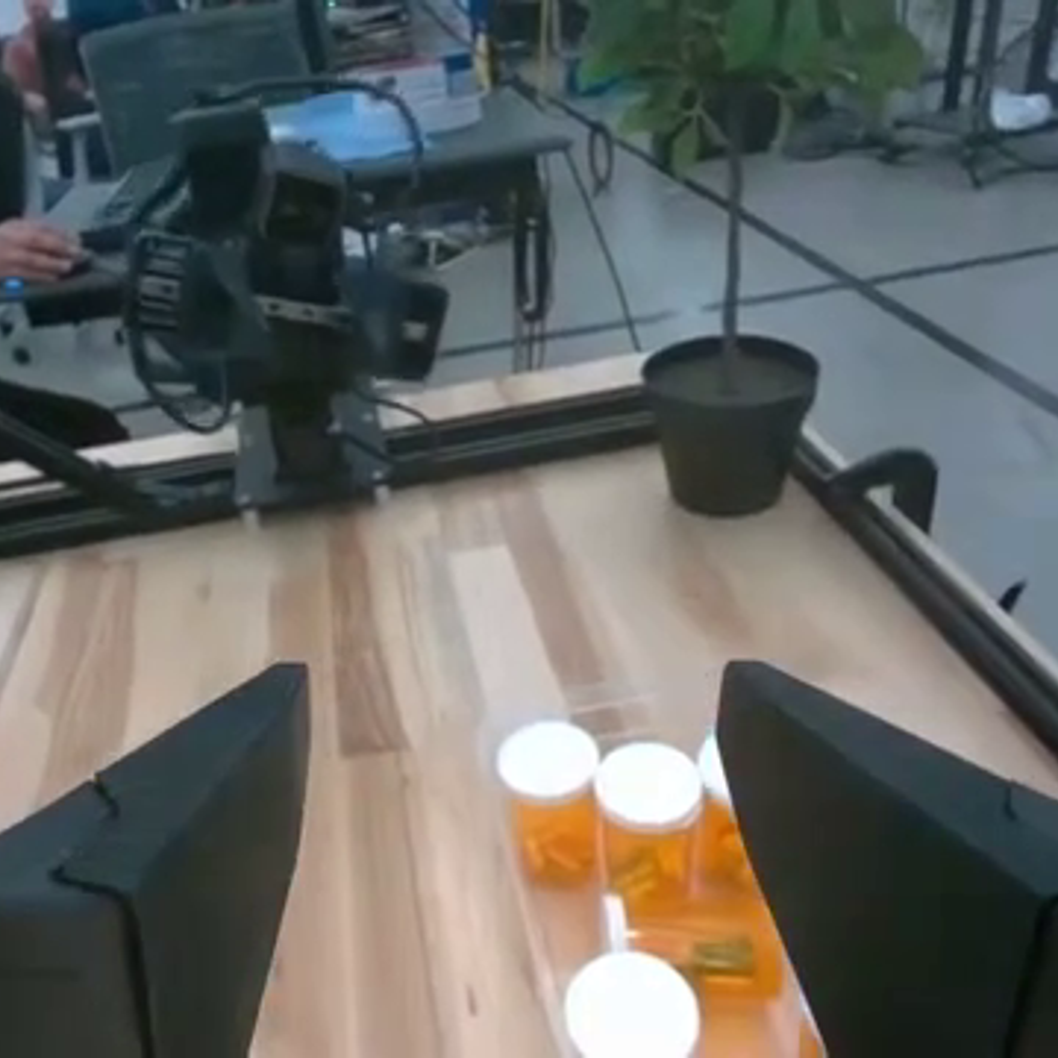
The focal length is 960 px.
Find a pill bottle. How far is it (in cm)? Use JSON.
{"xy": [551, 750], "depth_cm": 43.1}
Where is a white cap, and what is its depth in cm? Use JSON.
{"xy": [630, 1009], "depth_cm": 32.6}
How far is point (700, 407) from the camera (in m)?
0.644
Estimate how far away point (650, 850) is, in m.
0.388
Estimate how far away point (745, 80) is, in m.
0.527
